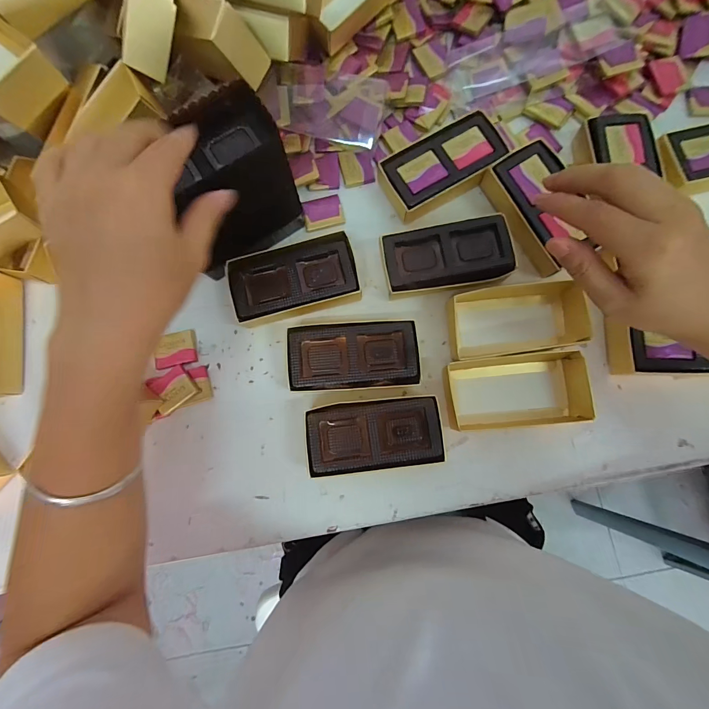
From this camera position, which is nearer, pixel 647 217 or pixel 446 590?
pixel 647 217

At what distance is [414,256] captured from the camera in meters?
0.318

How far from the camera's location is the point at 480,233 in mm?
310

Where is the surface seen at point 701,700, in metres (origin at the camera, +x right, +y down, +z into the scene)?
(0.163, 0.163, 0.164)

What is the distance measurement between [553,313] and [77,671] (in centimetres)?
42.0

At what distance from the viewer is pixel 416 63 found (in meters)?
0.373

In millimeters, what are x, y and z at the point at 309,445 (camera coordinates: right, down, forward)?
(-38, 76, 293)

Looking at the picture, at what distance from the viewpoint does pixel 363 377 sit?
12.21 inches

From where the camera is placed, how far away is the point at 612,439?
317mm

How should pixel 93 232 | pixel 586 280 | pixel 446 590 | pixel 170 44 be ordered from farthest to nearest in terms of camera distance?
pixel 170 44 > pixel 446 590 > pixel 586 280 > pixel 93 232

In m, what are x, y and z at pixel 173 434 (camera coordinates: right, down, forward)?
(-0.170, 0.075, 0.328)

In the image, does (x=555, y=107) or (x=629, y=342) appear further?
(x=555, y=107)

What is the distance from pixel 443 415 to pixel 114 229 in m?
0.277

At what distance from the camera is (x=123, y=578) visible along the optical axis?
0.747ft

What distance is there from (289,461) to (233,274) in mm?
178

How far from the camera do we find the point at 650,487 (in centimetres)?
100.9

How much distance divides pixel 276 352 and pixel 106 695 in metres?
0.243

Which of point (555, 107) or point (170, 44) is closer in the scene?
point (170, 44)

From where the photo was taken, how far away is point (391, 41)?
378mm

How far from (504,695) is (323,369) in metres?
0.232

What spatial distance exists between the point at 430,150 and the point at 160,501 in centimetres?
41.4

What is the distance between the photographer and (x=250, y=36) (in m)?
0.298

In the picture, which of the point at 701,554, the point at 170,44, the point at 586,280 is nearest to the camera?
the point at 586,280
